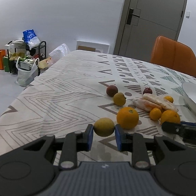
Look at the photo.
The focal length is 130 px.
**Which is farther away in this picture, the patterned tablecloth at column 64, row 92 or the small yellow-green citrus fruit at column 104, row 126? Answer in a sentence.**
The patterned tablecloth is the more distant one.

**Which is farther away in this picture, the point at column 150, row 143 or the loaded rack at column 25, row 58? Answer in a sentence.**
The loaded rack at column 25, row 58 is the more distant one.

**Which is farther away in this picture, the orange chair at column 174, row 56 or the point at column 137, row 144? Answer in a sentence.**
The orange chair at column 174, row 56 is the more distant one.

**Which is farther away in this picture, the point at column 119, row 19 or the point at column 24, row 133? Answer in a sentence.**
The point at column 119, row 19 is the more distant one.

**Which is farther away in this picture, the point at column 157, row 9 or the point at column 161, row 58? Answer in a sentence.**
The point at column 157, row 9 is the more distant one.

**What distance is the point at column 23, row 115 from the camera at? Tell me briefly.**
Around 19.9 cm.

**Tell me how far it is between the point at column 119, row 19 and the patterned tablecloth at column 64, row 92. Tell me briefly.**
Just about 163.2 cm.

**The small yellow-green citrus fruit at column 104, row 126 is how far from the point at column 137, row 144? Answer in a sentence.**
That's roughly 6.4 cm.

